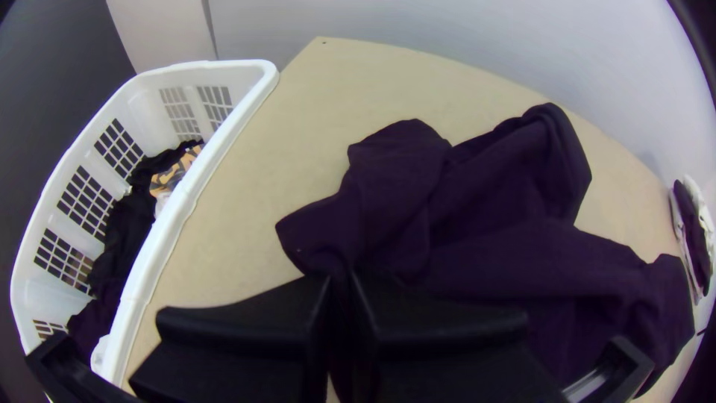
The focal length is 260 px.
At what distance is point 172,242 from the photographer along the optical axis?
0.185 meters

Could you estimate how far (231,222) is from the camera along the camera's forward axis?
0.652ft

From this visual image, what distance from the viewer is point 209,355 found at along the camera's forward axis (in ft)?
0.127

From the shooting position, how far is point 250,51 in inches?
22.27

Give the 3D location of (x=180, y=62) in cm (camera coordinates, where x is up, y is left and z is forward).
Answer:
(49.4, 54.5, 65.5)

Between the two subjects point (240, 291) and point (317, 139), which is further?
point (317, 139)

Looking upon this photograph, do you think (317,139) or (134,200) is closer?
(317,139)

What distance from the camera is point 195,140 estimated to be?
47.9 cm

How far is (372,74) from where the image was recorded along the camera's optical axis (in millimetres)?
307

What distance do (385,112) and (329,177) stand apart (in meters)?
0.107

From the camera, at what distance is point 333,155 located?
0.763ft

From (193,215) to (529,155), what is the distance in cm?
28.9

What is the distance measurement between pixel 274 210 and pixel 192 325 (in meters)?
0.169

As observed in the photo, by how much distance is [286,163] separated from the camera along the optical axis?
0.752 ft

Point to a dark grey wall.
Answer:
(51, 67)

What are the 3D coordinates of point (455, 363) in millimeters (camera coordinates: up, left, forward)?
(-29, -21, 38)

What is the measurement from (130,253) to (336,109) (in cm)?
48.6

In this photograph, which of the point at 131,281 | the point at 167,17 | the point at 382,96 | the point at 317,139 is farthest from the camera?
the point at 167,17
